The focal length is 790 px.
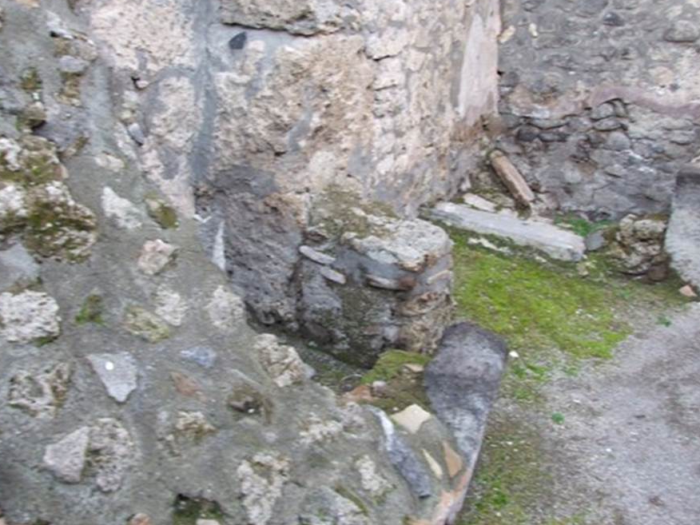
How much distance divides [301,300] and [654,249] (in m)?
2.01

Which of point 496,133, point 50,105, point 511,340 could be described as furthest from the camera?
point 496,133

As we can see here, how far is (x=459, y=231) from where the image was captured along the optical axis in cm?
442

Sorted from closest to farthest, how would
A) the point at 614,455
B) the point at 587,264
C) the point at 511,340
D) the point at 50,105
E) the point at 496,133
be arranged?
the point at 50,105, the point at 614,455, the point at 511,340, the point at 587,264, the point at 496,133

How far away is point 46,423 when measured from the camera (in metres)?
1.58

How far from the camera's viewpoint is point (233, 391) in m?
1.86

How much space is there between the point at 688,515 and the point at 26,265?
80.5 inches

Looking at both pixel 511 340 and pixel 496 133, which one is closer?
pixel 511 340

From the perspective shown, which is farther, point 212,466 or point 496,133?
point 496,133

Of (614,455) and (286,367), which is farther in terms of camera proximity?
(614,455)

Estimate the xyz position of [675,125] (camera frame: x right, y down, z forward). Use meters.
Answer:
(1.91, -0.81, 4.65)

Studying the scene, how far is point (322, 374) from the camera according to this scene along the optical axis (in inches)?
118

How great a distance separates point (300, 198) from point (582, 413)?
1.34 metres

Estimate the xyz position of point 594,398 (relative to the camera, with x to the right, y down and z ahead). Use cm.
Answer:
(95, 53, 311)

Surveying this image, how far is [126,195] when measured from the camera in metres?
2.04

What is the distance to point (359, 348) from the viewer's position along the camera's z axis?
10.0 ft

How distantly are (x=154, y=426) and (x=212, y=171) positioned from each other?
1513 mm

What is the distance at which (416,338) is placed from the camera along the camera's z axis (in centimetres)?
303

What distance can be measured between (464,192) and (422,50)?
134 cm

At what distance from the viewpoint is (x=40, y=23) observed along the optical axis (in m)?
2.06

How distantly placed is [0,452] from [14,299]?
12.4 inches

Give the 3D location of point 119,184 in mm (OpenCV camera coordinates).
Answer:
(-595, -200, 2043)

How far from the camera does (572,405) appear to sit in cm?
305
